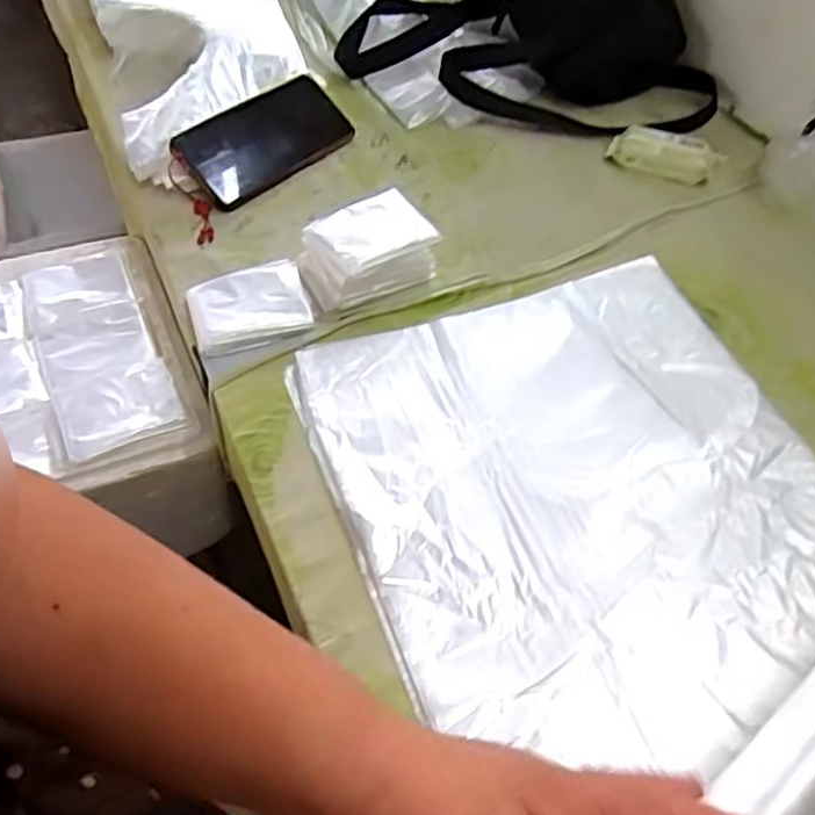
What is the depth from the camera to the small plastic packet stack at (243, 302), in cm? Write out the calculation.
Opposite edges: (192, 326), (308, 294)
True size parallel to the image plane: about 9.1 cm
Size in pixels = sqrt((308 - 192)^2 + (326 - 294)^2) = 120 px
Focal length: about 730 px
Distance = focal length * true size / size in pixels = 730 * 9.1 / 120 = 55.4 cm
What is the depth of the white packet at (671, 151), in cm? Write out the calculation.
Opposite edges: (611, 140), (715, 167)
True size parallel to the image plane: about 10.0 cm
Size in pixels = sqrt((715 - 611)^2 + (167 - 140)^2) = 107 px
Distance = focal length * true size / size in pixels = 730 * 10.0 / 107 = 68.2 cm
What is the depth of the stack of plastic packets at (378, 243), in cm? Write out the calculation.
Opposite edges: (302, 276), (432, 223)
True size parallel to the image plane: about 11.0 cm
Size in pixels = sqrt((432 - 302)^2 + (276 - 223)^2) = 140 px
Distance = focal length * true size / size in pixels = 730 * 11.0 / 140 = 57.4 cm
